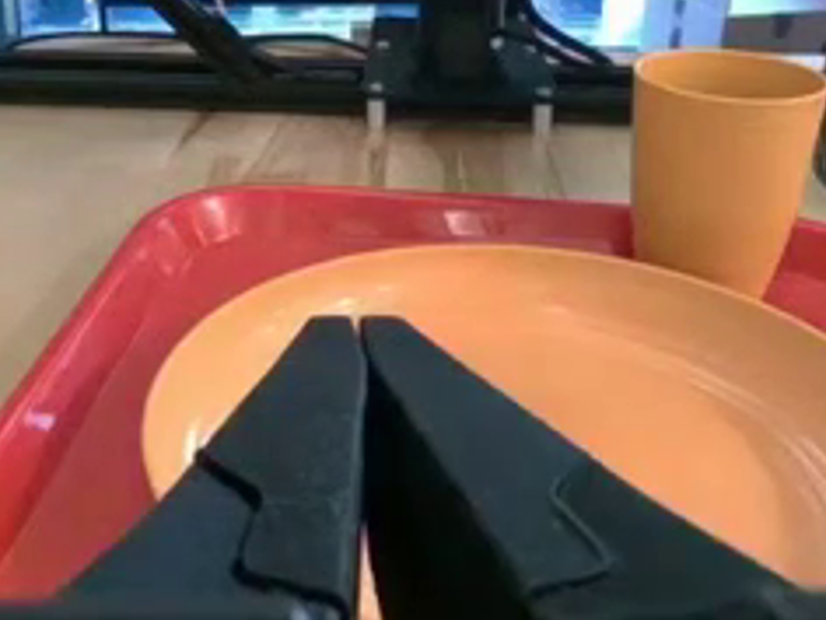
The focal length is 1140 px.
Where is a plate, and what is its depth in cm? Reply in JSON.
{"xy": [733, 411], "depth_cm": 40.5}
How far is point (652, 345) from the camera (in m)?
0.44
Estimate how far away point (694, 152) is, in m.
0.47
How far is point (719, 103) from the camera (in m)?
0.46
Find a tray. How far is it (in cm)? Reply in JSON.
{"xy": [232, 236], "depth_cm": 56.0}
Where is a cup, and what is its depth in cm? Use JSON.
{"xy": [733, 106], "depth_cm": 45.5}
